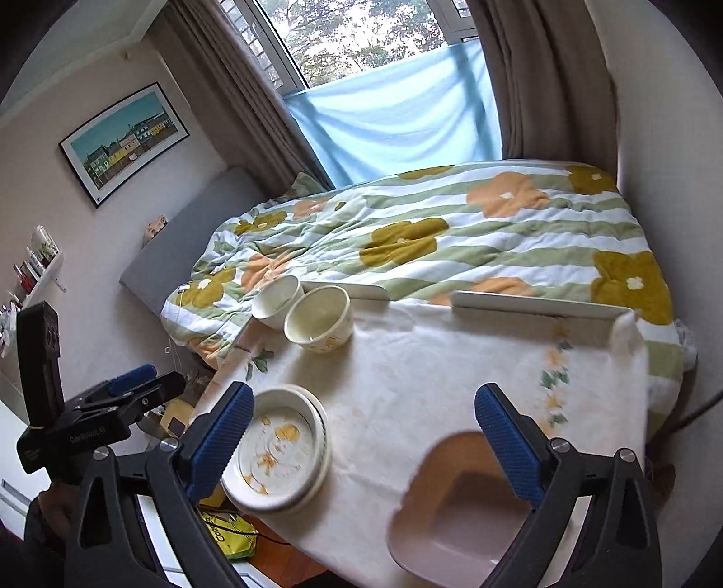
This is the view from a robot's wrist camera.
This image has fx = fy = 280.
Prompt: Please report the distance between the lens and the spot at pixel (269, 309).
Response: About 53.7 centimetres

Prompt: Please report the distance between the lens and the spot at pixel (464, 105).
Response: About 101.6 centimetres

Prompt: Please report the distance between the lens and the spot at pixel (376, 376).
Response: About 37.0 centimetres

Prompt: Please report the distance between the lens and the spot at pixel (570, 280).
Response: About 51.3 centimetres

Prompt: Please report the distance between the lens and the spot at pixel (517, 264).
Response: About 62.0 centimetres

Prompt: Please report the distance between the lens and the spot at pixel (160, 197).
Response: About 116.0 centimetres

